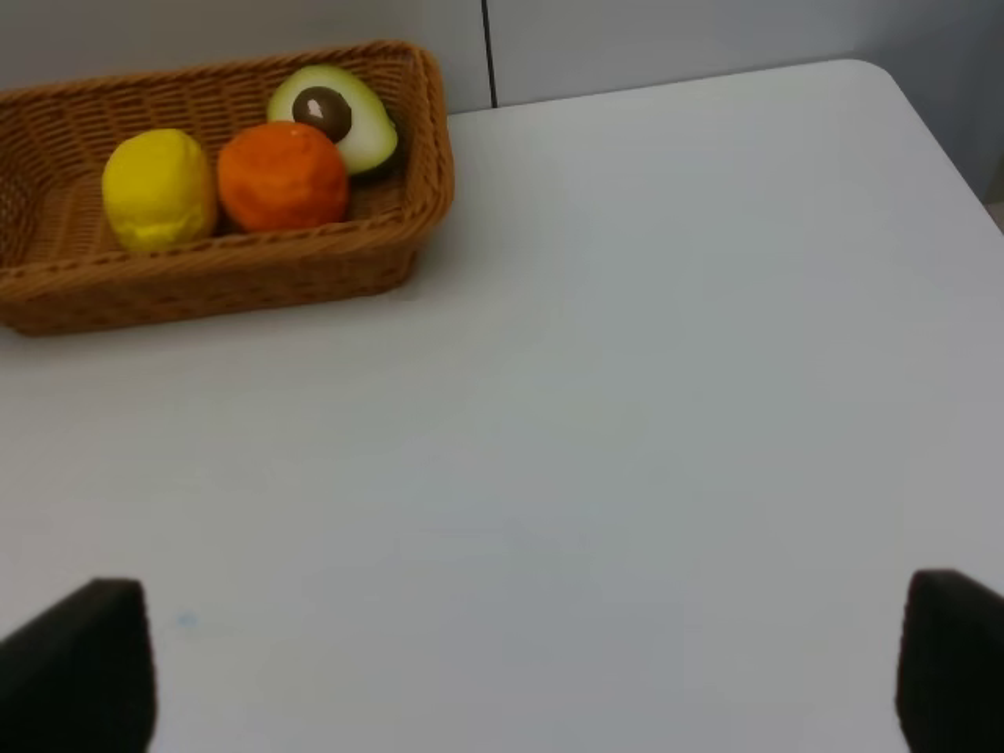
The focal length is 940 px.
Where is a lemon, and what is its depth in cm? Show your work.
Position in the image: (157, 189)
Endpoints: (103, 208), (212, 172)
Apparent size = sqrt((212 - 103)^2 + (208 - 172)^2) = 115 px
Physical size ≈ 6.2 cm
Depth = focal length * physical size / apparent size = 940 * 6.2 / 115 = 50.7 cm
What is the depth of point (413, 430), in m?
0.482
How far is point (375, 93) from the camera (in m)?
0.618
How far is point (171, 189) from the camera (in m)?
0.523
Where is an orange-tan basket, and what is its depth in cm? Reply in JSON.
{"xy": [204, 281], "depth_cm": 51.1}
